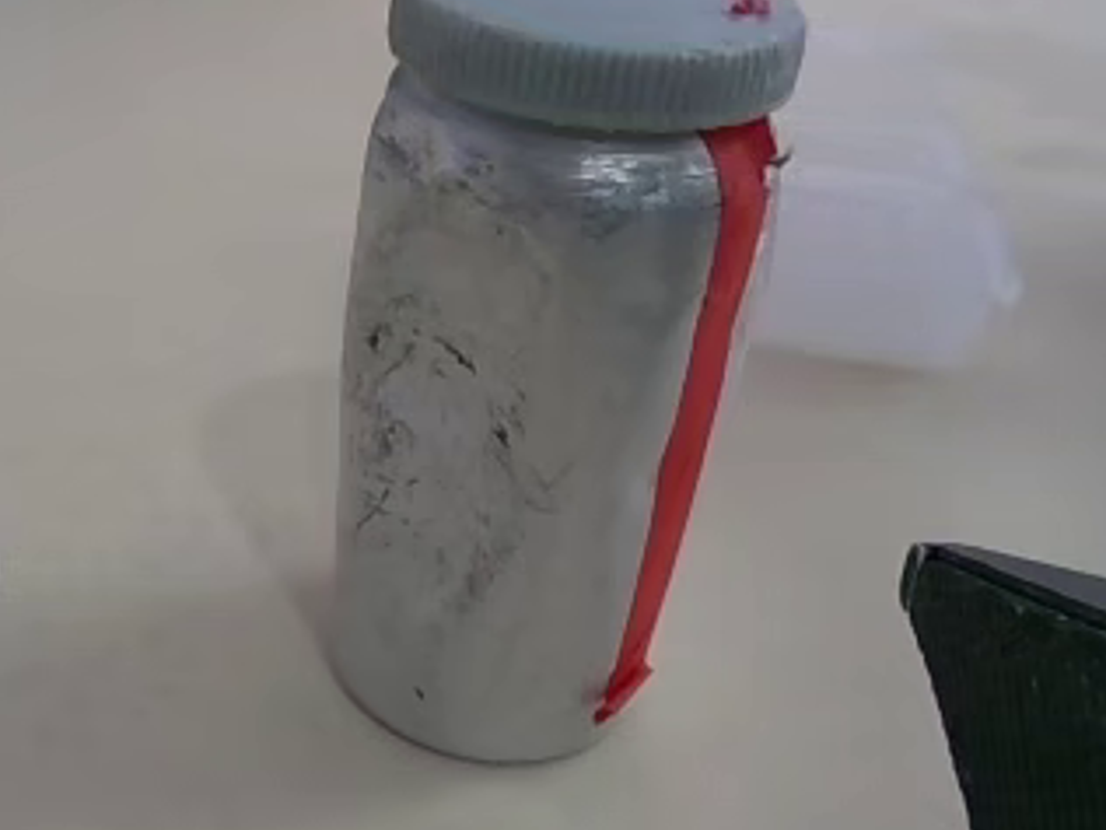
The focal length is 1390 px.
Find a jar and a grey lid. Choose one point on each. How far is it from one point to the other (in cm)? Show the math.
Jar: at (561, 225), depth ~ 15.6 cm
Grey lid: at (572, 33), depth ~ 15.1 cm
Gap in the image plane ~ 2.0 cm
Depth gap = 15.6 - 15.1 = 0.5 cm
Total distance = sqrt(gap in the image plane**2 + depth gap**2) = sqrt(2.0**2 + 0.5**2) = 2.1 cm
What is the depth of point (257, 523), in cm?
25.1
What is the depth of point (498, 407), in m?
0.17
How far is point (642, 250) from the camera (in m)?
0.16
